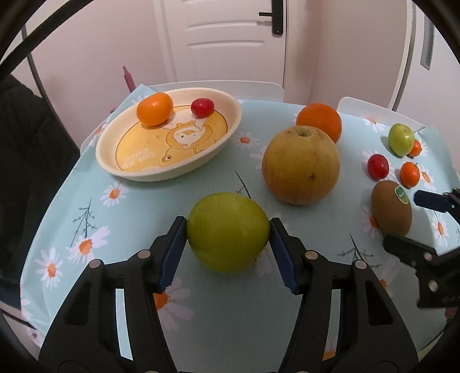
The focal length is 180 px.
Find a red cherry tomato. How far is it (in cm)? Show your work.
Position in the image: (202, 107)
Opposite edges: (190, 110), (214, 105)
Span in the image = √((214 - 190)² + (110 - 105)²) = 25 px
Real span ≈ 3.5 cm
Depth = focal length · real span / span in the image = 180 · 3.5 / 25 = 25.2 cm
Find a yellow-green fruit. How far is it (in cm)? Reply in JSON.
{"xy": [228, 233], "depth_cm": 9.1}
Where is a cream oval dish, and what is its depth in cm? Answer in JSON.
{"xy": [112, 161], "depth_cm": 19.1}
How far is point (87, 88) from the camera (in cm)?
49.3
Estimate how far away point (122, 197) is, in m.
0.173
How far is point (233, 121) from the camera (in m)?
0.203
